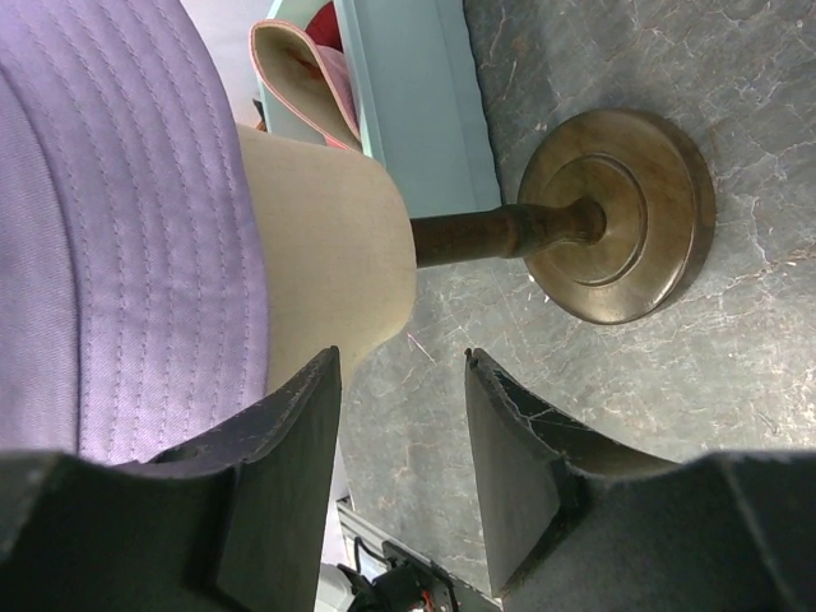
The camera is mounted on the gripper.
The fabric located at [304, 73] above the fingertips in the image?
Yes
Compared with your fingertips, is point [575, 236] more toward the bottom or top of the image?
Top
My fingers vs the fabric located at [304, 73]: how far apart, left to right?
Left by 79 mm
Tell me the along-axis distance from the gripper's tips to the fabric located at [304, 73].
~308 mm
